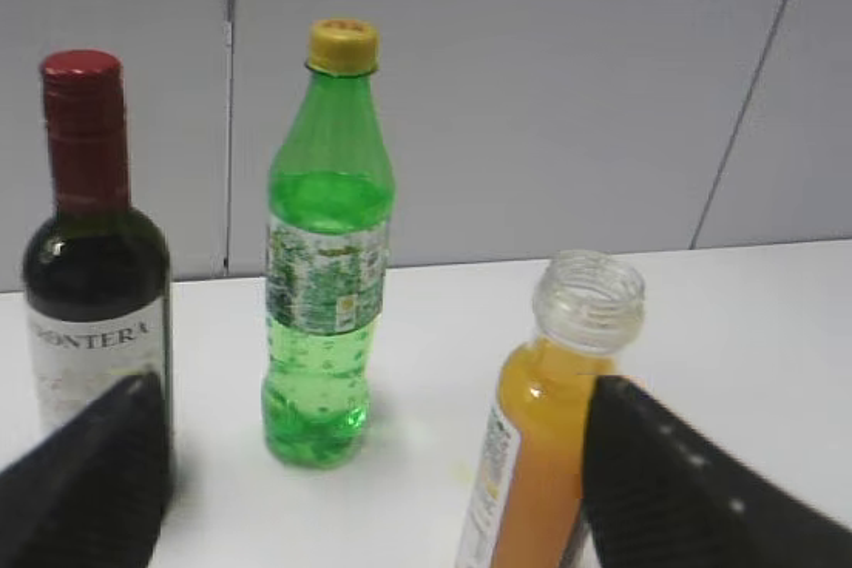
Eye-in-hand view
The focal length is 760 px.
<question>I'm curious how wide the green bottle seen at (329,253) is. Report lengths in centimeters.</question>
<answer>5.9</answer>
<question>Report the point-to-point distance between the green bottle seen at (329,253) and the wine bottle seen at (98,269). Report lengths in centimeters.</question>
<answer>10.4</answer>
